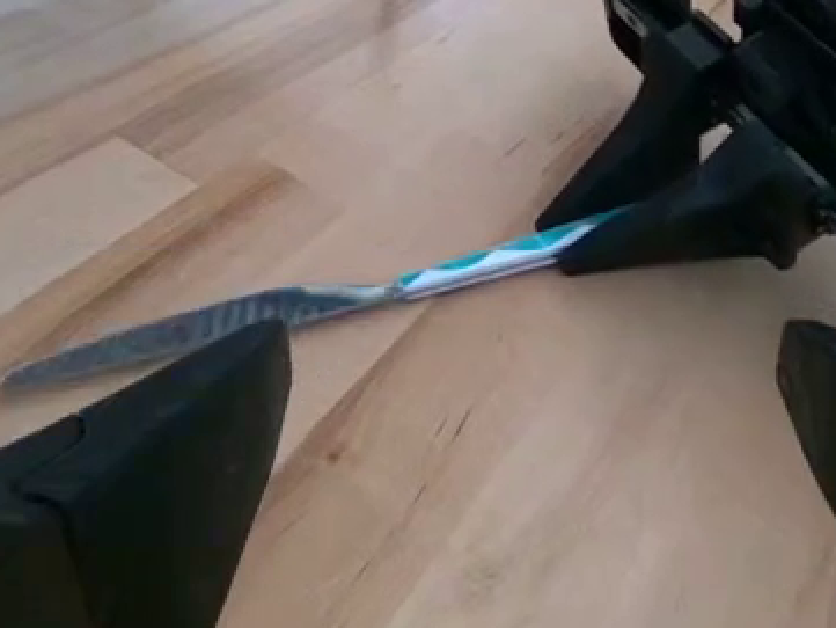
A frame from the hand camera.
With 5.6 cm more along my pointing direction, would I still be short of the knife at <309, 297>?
Yes
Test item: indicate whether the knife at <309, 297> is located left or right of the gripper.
left
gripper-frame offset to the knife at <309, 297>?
6.2 cm to the left, 4.5 cm down and 11.8 cm forward
